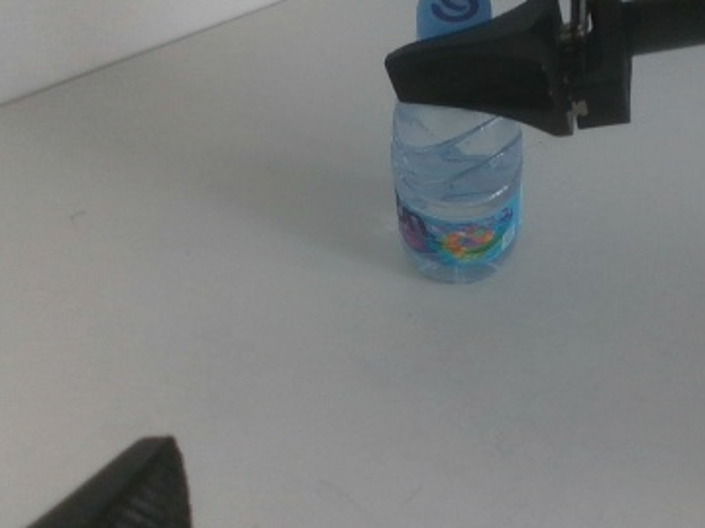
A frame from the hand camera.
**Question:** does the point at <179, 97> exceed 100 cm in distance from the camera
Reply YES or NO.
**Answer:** NO

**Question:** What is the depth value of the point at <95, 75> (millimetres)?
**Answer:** 624 mm

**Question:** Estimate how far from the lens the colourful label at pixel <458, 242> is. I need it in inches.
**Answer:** 17.5 in

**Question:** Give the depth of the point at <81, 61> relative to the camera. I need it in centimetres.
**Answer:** 61.9 cm

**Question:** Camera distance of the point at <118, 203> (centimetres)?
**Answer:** 54.8 cm

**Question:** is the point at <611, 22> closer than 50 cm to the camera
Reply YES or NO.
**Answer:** YES

